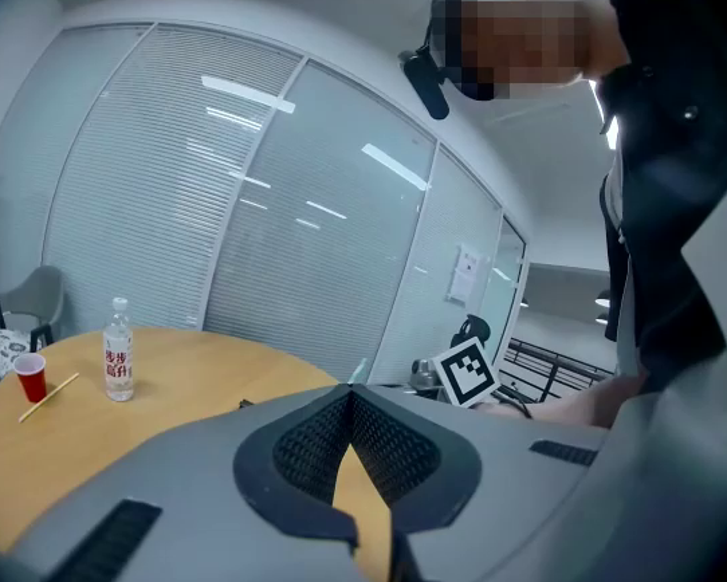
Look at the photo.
**which one is more distant the surface at [488, 234] or the surface at [341, 242]
A. the surface at [341, 242]
B. the surface at [488, 234]**
B

**Say whether the surface at [179, 291] sits closer to the lens than the surface at [432, 162] does.
A. Yes
B. No**
A

**How much more remote from the camera is the surface at [295, 327] than the surface at [274, 199]?
A. 0.105 meters
B. 0.176 meters**
B

**Could you estimate how far the surface at [211, 428] is from the camera?
A. 0.059 meters
B. 0.092 meters
C. 0.038 meters**
A

**How far do you reckon the surface at [488, 234] is from the surface at [432, 162]?
A. 0.589 meters
B. 0.956 meters**
B

